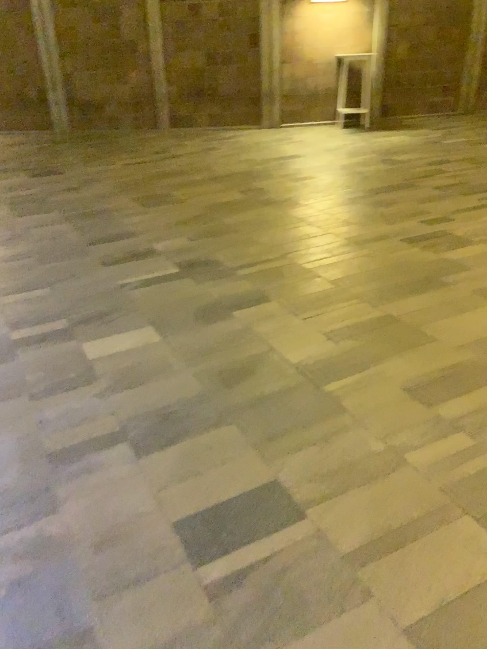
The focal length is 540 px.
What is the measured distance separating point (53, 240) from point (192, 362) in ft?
7.93

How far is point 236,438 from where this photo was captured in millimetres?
2133

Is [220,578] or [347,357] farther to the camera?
[347,357]

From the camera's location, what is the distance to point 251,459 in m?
2.02

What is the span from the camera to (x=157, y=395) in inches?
95.4

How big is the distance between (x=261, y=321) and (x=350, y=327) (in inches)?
19.4

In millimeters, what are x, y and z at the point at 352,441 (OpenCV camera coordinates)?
(427, 480, 2090)

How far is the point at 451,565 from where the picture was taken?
5.16 ft

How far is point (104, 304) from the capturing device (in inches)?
130

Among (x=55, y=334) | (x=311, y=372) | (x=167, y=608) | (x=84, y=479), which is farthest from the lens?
(x=55, y=334)

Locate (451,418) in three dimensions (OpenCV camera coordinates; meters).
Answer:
(0.85, 0.41, 2.19)

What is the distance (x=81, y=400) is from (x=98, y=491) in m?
0.60

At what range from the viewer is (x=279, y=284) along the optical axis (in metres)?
3.51

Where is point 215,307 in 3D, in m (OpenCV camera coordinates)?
(-0.16, -0.06, 3.23)

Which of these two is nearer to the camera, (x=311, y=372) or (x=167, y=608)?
(x=167, y=608)

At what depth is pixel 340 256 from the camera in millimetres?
3910

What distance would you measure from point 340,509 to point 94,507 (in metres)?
0.83

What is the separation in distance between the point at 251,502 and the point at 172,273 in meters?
2.16

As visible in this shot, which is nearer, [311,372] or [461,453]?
[461,453]

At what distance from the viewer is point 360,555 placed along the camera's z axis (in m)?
1.62

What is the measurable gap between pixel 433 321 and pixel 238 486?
1.59m

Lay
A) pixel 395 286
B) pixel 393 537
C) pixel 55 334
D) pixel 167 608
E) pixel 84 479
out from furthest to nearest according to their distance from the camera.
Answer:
pixel 395 286
pixel 55 334
pixel 84 479
pixel 393 537
pixel 167 608

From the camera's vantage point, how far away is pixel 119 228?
4738 mm
